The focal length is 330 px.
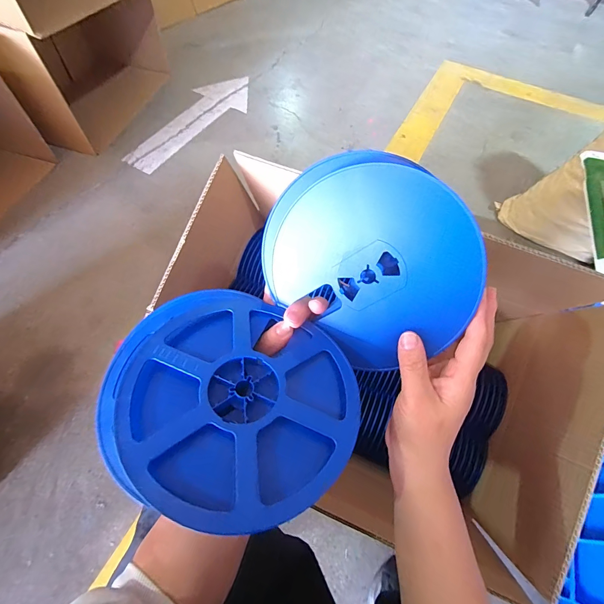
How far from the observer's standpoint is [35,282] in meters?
1.03

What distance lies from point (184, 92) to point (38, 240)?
96.0 centimetres

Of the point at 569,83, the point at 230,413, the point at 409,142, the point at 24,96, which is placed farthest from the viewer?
the point at 569,83

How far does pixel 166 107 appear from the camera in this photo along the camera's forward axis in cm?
151.3

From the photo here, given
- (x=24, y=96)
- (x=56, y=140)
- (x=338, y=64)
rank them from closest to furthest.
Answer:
(x=24, y=96) < (x=56, y=140) < (x=338, y=64)

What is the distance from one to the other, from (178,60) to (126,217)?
3.174ft

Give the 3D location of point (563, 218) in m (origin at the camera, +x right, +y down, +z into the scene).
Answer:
(0.804, -0.256, 1.014)

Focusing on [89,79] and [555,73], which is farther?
[555,73]

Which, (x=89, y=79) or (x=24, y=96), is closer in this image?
(x=24, y=96)

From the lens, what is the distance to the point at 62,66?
1.50 metres

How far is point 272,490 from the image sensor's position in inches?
8.22

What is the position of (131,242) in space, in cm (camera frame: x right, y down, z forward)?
(-56.9, -19.8, 110.3)

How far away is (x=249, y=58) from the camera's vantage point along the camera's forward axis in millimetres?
1732

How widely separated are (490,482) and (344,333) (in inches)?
21.13

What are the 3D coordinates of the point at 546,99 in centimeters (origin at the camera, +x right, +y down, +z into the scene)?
(121.6, -101.0, 163.9)

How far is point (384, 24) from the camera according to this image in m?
2.06

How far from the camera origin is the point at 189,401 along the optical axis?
9.38 inches

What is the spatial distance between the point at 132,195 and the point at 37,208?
329 millimetres

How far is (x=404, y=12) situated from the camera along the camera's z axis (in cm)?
215.5

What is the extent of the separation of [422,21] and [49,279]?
2.54 m

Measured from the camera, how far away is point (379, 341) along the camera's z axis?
0.29 meters

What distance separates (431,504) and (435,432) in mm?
57

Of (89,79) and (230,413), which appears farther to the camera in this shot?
(89,79)
